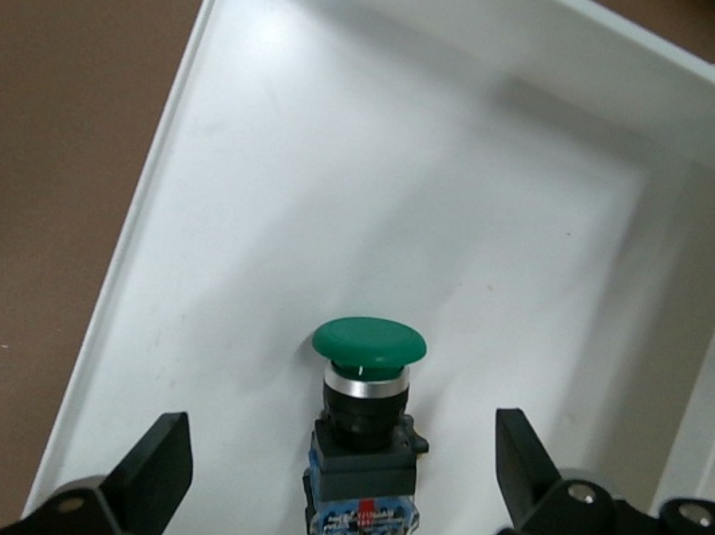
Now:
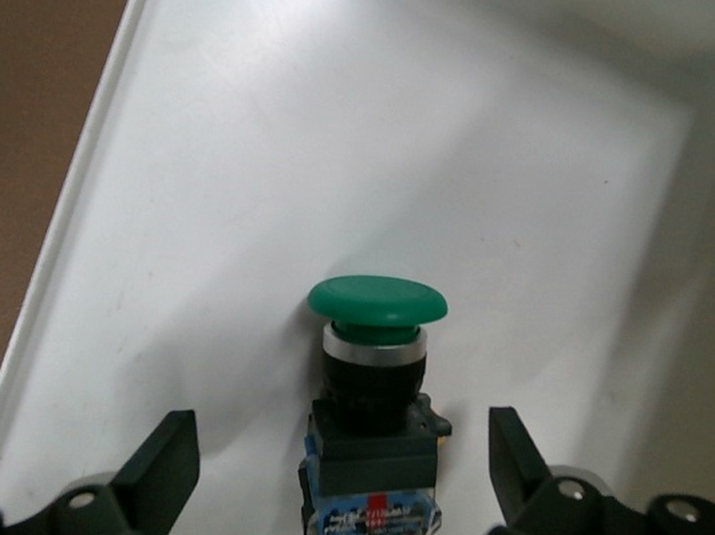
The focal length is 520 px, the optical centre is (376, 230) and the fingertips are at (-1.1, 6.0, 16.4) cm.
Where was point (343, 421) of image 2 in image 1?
[340, 440]
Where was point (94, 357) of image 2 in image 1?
[136, 384]
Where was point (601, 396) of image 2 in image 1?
[563, 417]
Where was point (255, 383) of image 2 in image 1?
[266, 405]
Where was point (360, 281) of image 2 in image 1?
[355, 324]
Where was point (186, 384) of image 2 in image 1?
[210, 406]
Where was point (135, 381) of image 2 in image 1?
[169, 404]
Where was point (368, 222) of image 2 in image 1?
[363, 271]
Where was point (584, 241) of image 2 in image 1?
[549, 284]
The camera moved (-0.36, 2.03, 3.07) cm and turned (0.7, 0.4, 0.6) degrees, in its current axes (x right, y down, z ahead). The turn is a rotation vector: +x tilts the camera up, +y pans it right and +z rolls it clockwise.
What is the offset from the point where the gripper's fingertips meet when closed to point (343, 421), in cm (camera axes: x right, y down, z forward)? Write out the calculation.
Match in image 1: (340, 440)
Lens distortion: small
Corrected for the turn = (340, 440) rotated by (-0.7, -0.4, -0.6) degrees = (338, 448)
Shift in y = 448 - 421 = 27 px
Pixels from centre = 448 - 230 = 218 px
Depth = (focal length * move down - pixels from centre * move ahead) / shift = (520 * 2.03 - 218 * 3.07) / 27 = (1055.6 - 669.26) / 27 = 386.34 / 27 = 14.3 cm
Right of the camera = (x - centre x) * depth / focal length = (343 - 376) * 14.3 / 520 = -0.9 cm
Down from the camera = (y - centre y) * depth / focal length = (421 - 230) * 14.3 / 520 = 5.3 cm
Offset = (right, down, depth) - fingertips = (-0.9, 5.3, 14.3) - (-1.1, 6.0, 16.4) = (0.2, -0.7, -2.1) cm
Would closing now pinch that exact spot? yes
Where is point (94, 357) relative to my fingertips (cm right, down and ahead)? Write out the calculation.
Match in image 1: (136, 384)
Lens distortion: small
Corrected for the turn = (136, 384) rotated by (-0.7, -0.4, -0.6) degrees = (132, 394)
Shift in x = 132 - 94 = 38 px
Pixels from centre = 132 - 376 = -244 px
Depth = (focal length * move right - pixels from centre * move ahead) / shift = (520 * (-0.36) - (-244) * 3.07) / 38 = (-187.2 - (-749.08)) / 38 = 561.88 / 38 = 14.8 cm
Right of the camera = (x - centre x) * depth / focal length = (94 - 376) * 14.8 / 520 = -8.0 cm
Down from the camera = (y - centre y) * depth / focal length = (357 - 230) * 14.8 / 520 = 3.6 cm
Offset = (right, down, depth) - fingertips = (-8.0, 3.6, 14.8) - (-1.1, 6.0, 16.4) = (-6.9, -2.4, -1.6) cm
Would closing now pinch that exact spot? no
